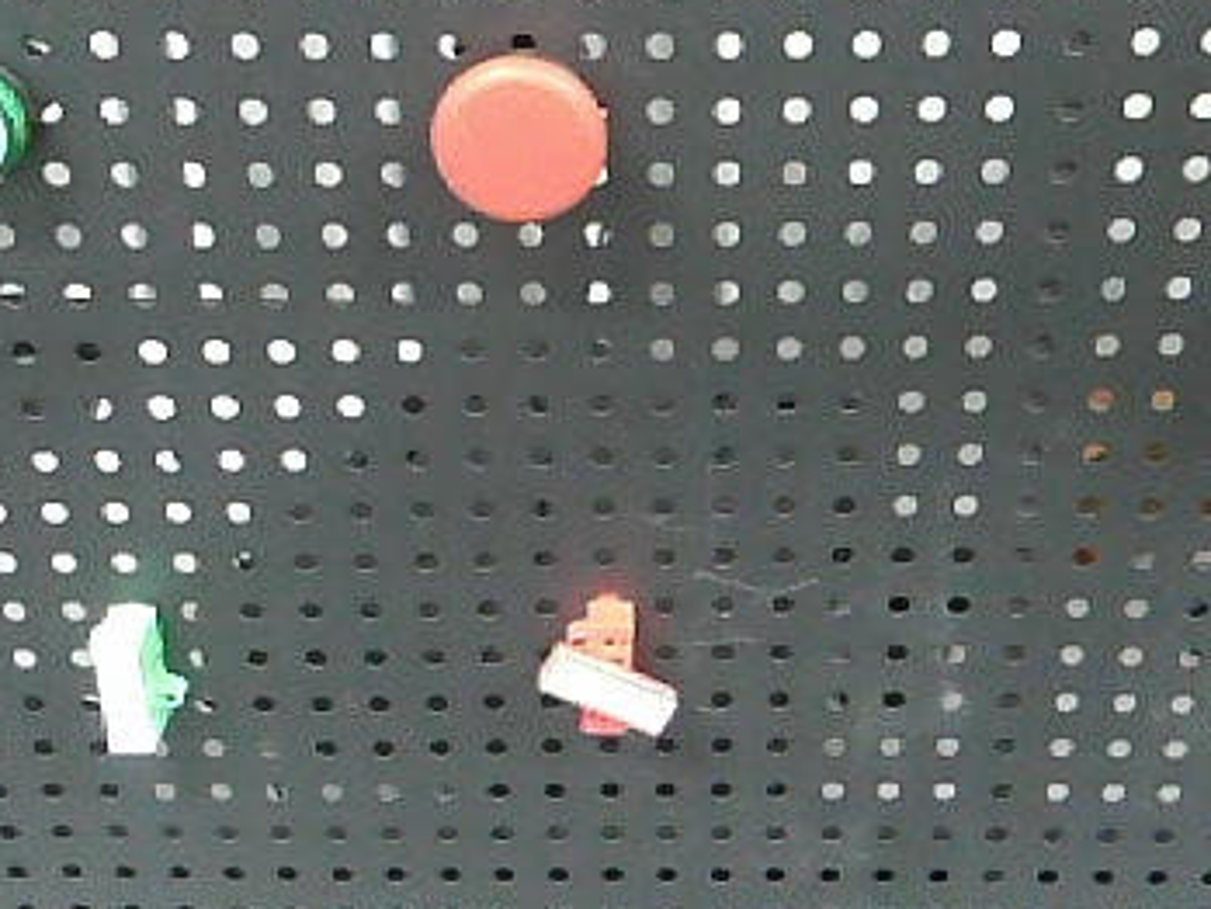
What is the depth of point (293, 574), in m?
0.453
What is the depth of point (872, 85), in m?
0.394
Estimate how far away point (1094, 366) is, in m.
0.427
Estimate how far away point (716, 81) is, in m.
0.394
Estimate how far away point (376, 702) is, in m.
0.474
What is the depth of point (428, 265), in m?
0.414
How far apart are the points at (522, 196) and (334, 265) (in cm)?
5.9
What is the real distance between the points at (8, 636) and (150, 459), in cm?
7.6
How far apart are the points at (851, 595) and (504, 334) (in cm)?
11.8
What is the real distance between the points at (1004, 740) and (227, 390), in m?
0.233
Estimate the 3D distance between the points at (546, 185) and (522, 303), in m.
0.047
